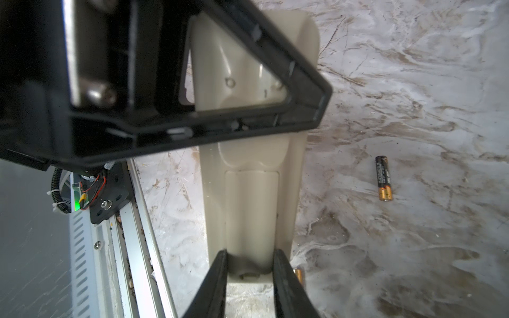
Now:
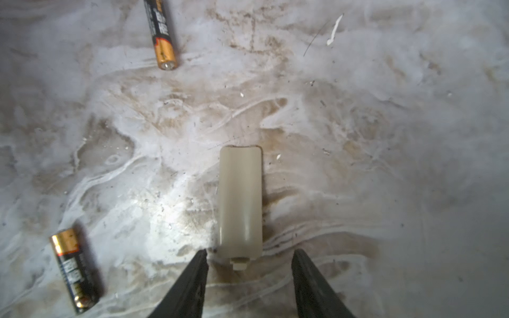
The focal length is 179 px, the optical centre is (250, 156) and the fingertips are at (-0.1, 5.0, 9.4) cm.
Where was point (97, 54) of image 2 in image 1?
[336, 176]
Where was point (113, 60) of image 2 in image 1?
[345, 182]
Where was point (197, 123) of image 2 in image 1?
[398, 240]
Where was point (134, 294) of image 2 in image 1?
out of view
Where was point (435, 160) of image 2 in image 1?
out of view
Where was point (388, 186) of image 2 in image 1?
out of view
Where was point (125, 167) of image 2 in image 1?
[340, 246]
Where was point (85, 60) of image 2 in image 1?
[328, 176]
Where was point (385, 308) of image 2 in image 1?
out of view
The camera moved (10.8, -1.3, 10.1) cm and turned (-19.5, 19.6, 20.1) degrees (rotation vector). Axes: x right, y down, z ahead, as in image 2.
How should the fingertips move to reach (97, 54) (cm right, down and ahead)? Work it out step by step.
In image 1: (336, 176)
Lens distortion: small
Without the rotation = (336, 176) rotated by (19.5, -19.6, -20.1) degrees = (263, 97)
Shift in x = 263 - 97 = 166 px
Pixels from centre = 263 - 250 = 13 px
Depth = (focal length · move right - pixels from centre · move ahead) / shift = (179 · 10.8 - 13 · 10.1) / 166 = (1933.2 - 131.3) / 166 = 1801.9 / 166 = 10.9 cm
Right of the camera ≈ -9.3 cm
Down from the camera ≈ -5.9 cm
Offset = (right, down, depth) - fingertips = (-9.3, -5.9, 10.9) - (-0.1, 5.0, 9.4) = (-9.2, -10.9, 1.5) cm
Between the fingers? no
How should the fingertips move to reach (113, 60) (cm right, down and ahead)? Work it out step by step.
In image 1: (345, 182)
Lens distortion: small
Without the rotation = (345, 182) rotated by (19.5, -19.6, -20.1) degrees = (271, 100)
Shift in x = 271 - 113 = 158 px
Pixels from centre = 271 - 250 = 21 px
Depth = (focal length · move right - pixels from centre · move ahead) / shift = (179 · 10.8 - 21 · 10.1) / 158 = (1933.2 - 212.1) / 158 = 1721.1 / 158 = 10.9 cm
Right of the camera ≈ -8.3 cm
Down from the camera ≈ -5.5 cm
Offset = (right, down, depth) - fingertips = (-8.3, -5.5, 10.9) - (-0.1, 5.0, 9.4) = (-8.2, -10.5, 1.5) cm
Between the fingers? no
